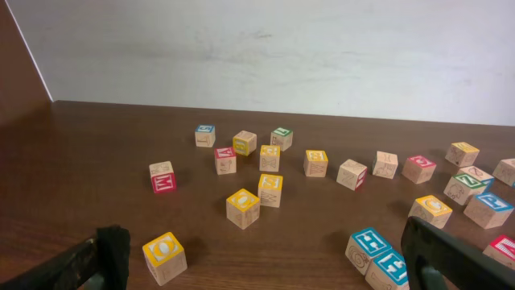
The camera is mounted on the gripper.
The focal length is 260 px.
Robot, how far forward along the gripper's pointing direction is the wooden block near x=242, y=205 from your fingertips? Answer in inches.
Roughly 6.9in.
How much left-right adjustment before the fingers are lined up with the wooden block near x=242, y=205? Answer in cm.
1.8cm to the left or so.
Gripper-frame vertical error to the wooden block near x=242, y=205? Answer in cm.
Go 12.7cm down.
